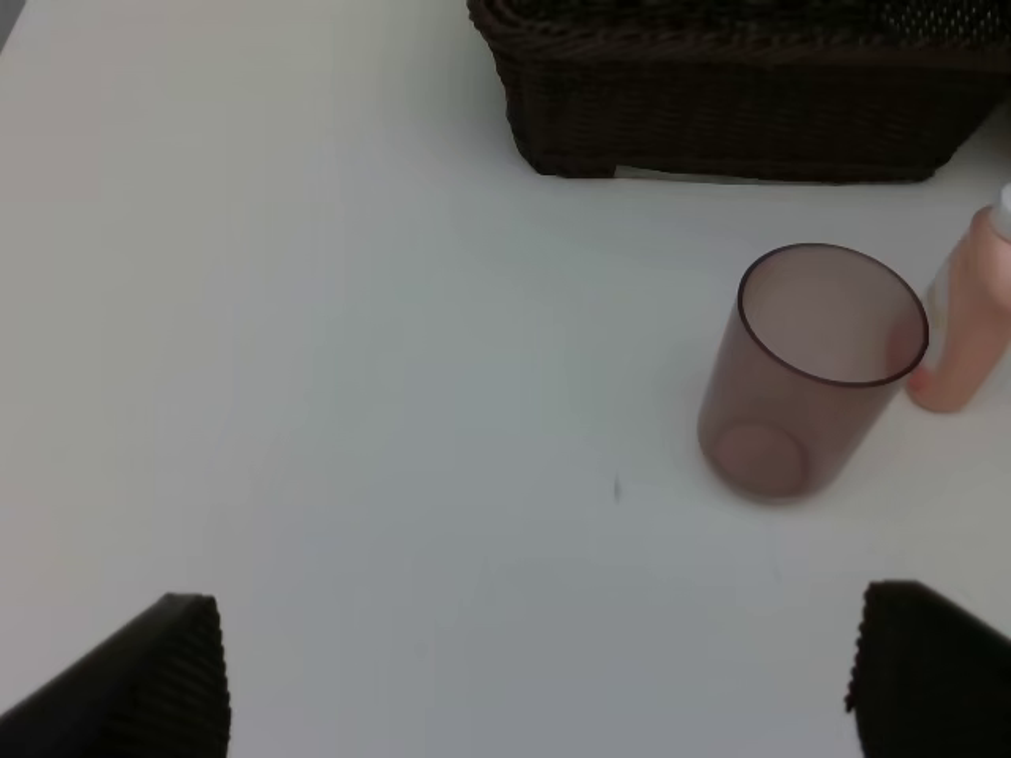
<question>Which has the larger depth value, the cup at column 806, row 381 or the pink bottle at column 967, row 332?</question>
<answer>The pink bottle</answer>
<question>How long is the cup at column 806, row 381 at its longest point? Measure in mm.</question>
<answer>About 114 mm</answer>
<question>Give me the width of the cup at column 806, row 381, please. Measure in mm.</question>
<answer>About 68 mm</answer>
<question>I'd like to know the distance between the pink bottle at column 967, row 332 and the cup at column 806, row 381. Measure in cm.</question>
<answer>About 12.5 cm</answer>
